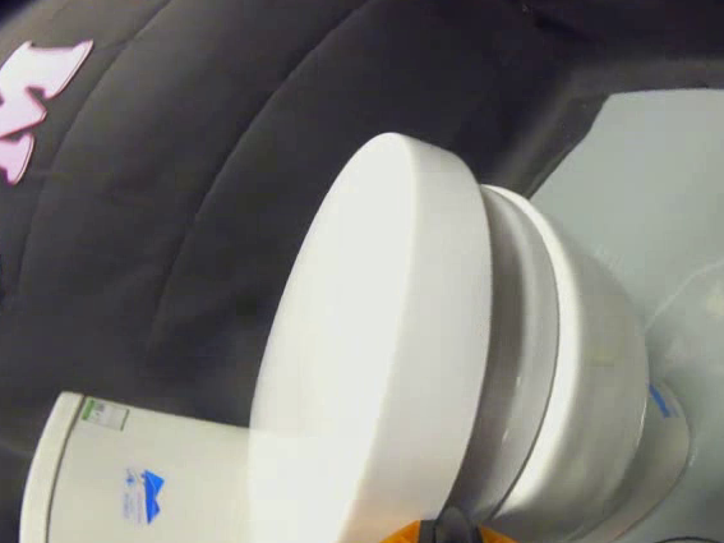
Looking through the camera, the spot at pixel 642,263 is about 53.2 centimetres away.
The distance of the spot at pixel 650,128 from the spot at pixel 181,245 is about 94.1 centimetres.
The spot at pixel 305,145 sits 78.0 centimetres from the camera.
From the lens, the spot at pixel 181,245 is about 82.4 centimetres away.
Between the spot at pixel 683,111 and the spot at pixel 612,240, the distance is 34.9 centimetres.
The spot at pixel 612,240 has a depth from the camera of 59.6 centimetres.
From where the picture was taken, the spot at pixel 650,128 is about 60.9 centimetres away.
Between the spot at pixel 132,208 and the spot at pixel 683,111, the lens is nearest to the spot at pixel 683,111.
